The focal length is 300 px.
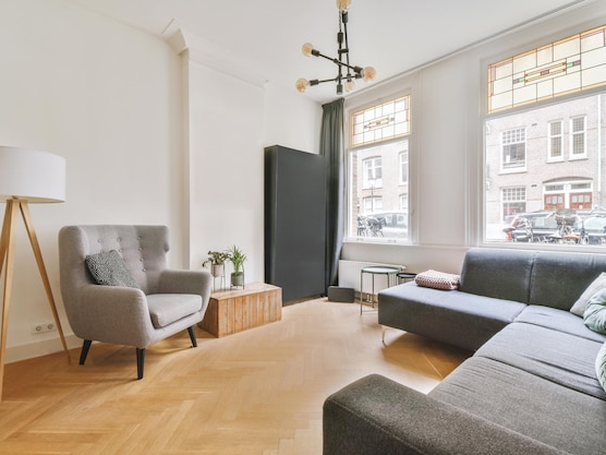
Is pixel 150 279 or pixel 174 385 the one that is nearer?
pixel 174 385

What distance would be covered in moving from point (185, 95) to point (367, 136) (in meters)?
2.46

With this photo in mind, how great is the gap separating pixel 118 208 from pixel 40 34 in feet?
4.91

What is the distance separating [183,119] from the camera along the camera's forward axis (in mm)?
3253

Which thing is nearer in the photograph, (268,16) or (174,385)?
(174,385)

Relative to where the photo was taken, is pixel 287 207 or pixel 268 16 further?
pixel 287 207

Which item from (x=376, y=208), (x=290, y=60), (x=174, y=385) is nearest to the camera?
(x=174, y=385)

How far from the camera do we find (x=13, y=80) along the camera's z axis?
94.7 inches

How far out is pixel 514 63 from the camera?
9.79 feet

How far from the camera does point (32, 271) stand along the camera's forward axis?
2510mm

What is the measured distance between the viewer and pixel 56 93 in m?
2.58

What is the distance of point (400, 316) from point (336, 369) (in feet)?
2.54

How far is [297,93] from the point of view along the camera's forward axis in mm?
4374

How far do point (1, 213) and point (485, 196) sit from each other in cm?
435

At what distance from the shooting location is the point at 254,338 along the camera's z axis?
280 centimetres

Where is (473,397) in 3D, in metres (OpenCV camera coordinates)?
(0.65, 0.65, 1.12)

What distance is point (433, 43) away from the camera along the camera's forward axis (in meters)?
3.11

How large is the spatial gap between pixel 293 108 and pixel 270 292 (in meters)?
2.65

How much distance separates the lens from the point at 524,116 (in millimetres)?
2933

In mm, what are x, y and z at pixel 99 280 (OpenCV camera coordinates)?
(-1478, 390, 2238)

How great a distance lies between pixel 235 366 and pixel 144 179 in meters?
2.02

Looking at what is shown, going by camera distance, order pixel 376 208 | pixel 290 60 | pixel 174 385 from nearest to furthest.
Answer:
pixel 174 385 < pixel 290 60 < pixel 376 208

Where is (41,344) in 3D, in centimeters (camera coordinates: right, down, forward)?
(-211, 94, 250)
